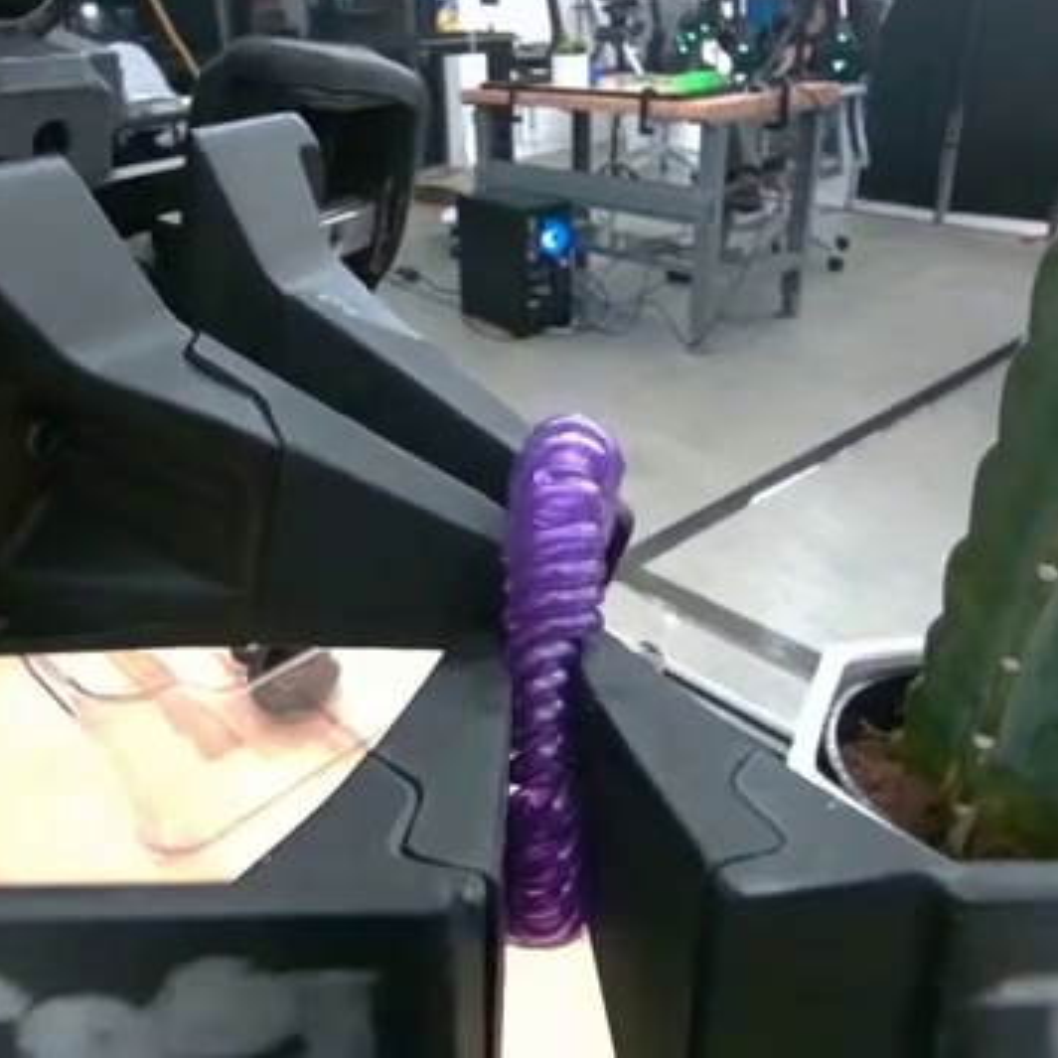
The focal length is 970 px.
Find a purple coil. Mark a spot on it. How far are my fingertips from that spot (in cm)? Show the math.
Where the fingertips would meet: at (552, 679), depth ~ 10.9 cm
Purple coil: at (564, 493), depth ~ 10.3 cm
Forward = object depth - fingertip depth = 10.3 - 10.9 = -0.6 cm
Right of the fingertips ~ 0.1 cm
Down from the fingertips ~ -2.1 cm
Distance = sqrt(forward**2 + right**2 + down**2) = sqrt((-0.6)**2 + 0.1**2 + (-2.1)**2) = 2.2 cm
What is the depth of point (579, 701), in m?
0.09
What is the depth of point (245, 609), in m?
0.11
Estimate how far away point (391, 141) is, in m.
0.18
